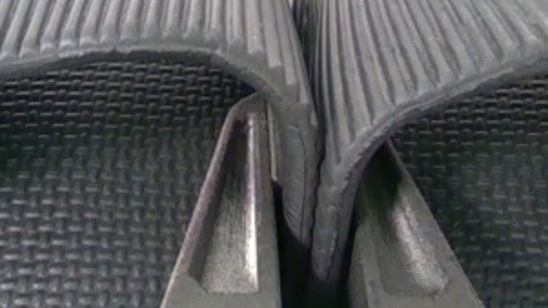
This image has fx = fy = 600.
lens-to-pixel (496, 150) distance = 139 millimeters
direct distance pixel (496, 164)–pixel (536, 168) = 12 millimeters
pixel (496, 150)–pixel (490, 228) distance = 18 millimeters
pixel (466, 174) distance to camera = 136 millimeters
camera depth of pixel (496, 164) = 138 millimeters
